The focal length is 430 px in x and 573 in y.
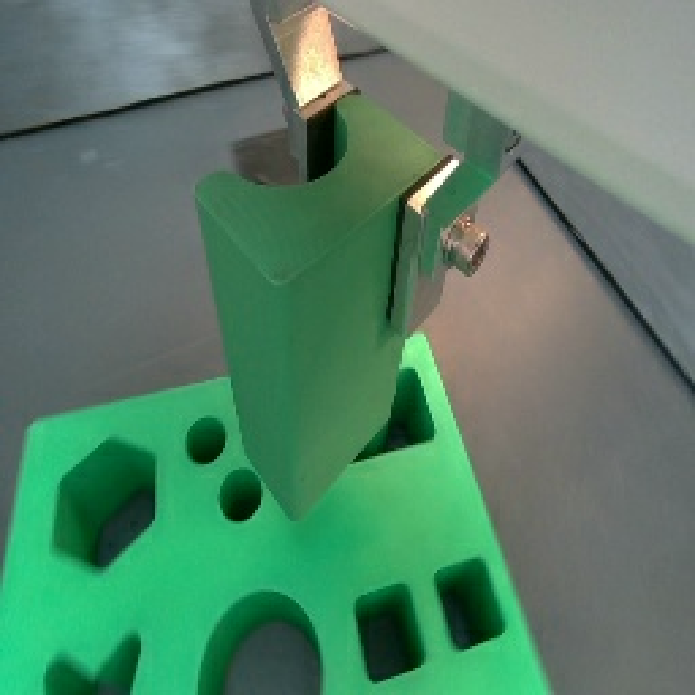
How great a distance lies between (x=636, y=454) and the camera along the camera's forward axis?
0.947ft

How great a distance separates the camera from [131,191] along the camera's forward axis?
39.8cm

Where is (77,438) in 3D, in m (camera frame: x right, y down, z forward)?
(-0.140, 0.035, 0.225)

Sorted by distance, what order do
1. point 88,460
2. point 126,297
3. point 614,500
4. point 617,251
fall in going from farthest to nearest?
point 617,251 → point 126,297 → point 614,500 → point 88,460

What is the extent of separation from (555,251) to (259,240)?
347mm

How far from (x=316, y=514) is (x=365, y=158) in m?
0.14

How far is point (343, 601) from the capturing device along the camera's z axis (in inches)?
7.63

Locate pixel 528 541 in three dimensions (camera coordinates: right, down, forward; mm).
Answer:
(116, 88, 260)

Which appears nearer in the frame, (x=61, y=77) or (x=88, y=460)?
(x=88, y=460)

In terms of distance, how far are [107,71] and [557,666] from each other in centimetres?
54.6

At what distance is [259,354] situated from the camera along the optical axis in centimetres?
13.0

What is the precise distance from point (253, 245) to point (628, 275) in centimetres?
35.8

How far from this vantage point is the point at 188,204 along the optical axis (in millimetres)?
391

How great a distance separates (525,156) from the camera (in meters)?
0.43

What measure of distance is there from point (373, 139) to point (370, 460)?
13.6 cm

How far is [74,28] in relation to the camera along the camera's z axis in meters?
0.42

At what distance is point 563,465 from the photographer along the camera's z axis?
0.28 metres

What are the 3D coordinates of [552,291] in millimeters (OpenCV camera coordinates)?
(179, -37, 356)

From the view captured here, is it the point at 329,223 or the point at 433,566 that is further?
the point at 433,566

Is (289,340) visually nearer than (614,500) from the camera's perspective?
Yes

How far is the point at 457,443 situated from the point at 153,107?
16.92 inches

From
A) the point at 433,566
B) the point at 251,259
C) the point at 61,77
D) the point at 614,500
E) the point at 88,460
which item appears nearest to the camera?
the point at 251,259

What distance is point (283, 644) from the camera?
0.22 metres
